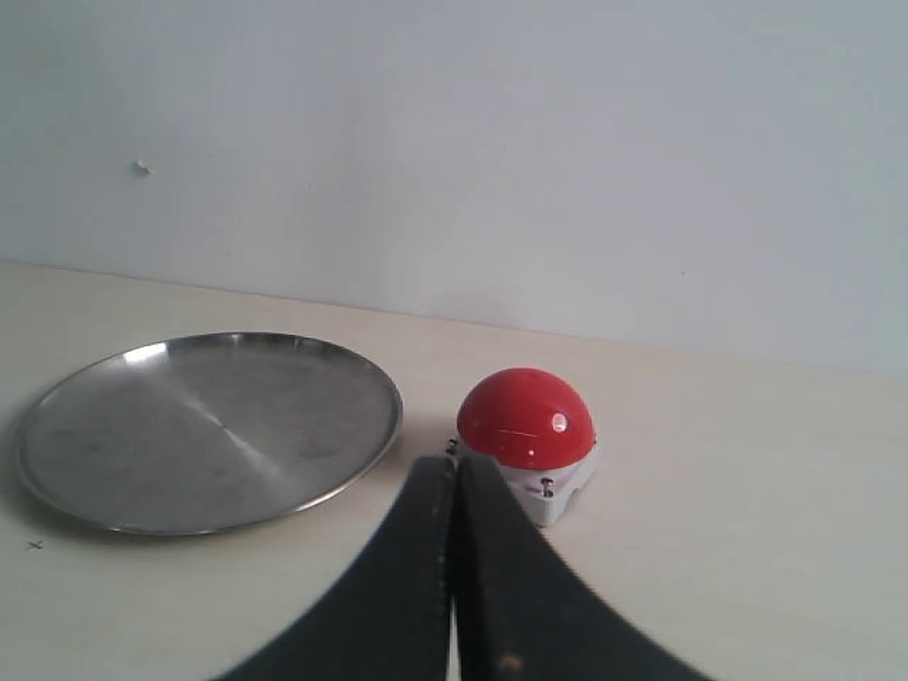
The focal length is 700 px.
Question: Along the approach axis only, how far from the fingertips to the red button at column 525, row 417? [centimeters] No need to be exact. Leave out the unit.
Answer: 28

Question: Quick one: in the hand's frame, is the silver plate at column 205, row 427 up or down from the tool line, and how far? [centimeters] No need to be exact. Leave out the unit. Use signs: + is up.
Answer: -18

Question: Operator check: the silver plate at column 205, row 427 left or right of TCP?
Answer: left

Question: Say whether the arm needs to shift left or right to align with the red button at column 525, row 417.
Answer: right

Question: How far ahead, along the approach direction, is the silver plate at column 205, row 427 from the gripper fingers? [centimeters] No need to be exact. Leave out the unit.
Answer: 35

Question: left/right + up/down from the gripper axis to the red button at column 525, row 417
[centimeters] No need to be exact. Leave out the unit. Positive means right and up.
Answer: 5, -14

